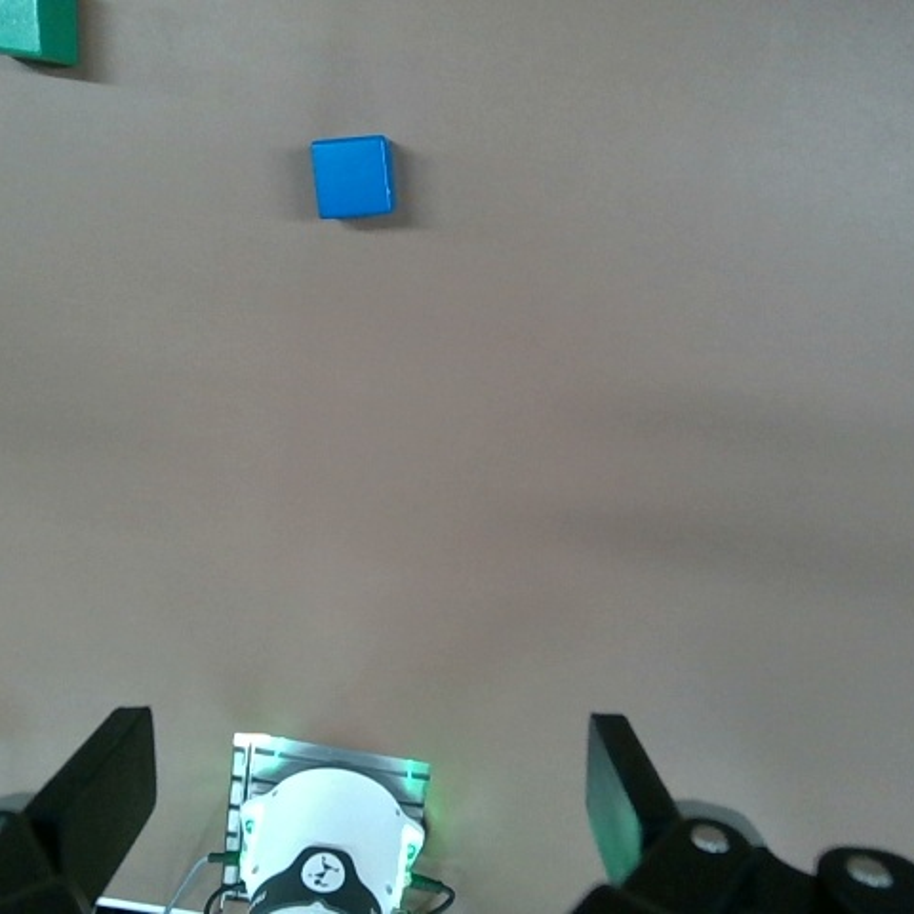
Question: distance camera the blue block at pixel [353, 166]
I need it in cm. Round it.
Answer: 49 cm

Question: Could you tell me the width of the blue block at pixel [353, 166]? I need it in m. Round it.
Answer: 0.05 m

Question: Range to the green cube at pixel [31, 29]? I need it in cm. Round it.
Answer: 46 cm

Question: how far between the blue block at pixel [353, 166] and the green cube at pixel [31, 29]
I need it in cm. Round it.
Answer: 22 cm

